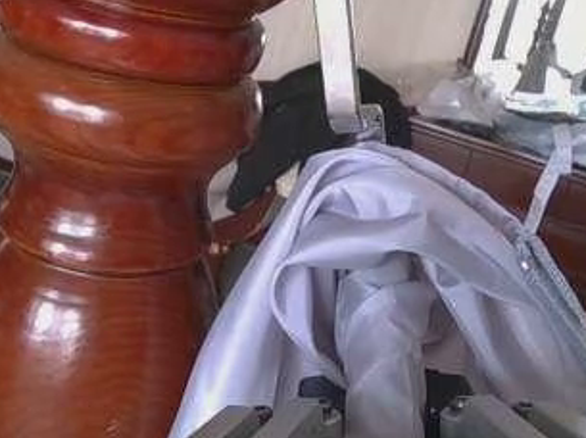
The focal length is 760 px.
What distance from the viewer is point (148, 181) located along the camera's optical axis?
18.9cm

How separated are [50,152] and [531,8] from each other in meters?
3.08

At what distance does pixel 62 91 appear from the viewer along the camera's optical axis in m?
0.18

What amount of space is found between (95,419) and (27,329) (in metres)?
0.03

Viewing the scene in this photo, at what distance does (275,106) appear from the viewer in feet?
8.62

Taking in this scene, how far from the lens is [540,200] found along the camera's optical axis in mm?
2651

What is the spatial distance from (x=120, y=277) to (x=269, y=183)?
249.1 centimetres

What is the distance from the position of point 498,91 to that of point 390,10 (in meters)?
0.63

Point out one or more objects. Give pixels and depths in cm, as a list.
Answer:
- wooden rack (85, 227): 19.4 cm

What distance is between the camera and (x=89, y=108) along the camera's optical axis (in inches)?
6.92

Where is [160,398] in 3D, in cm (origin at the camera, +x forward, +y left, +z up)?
(21.3, 3.7, -5.0)

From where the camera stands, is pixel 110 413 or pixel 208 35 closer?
pixel 208 35

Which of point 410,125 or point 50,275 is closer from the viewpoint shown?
point 50,275

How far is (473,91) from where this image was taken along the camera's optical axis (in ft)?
9.20

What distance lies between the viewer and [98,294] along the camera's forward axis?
0.20m

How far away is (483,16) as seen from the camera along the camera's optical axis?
3.03 meters

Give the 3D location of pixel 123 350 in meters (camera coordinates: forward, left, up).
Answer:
(0.206, 0.045, -0.035)

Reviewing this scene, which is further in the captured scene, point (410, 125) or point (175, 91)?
point (410, 125)
